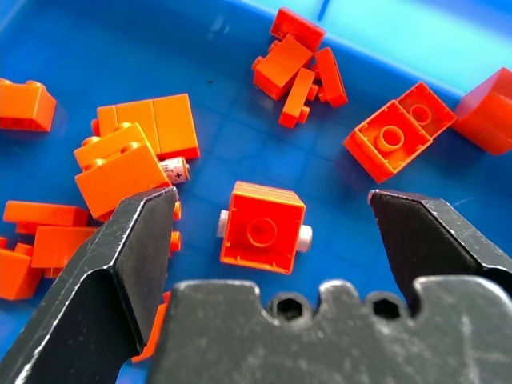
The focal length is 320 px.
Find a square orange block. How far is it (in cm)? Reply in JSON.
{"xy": [262, 227], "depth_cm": 13.3}
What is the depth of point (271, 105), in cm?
18.0
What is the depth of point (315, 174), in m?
0.173
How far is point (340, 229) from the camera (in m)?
0.166
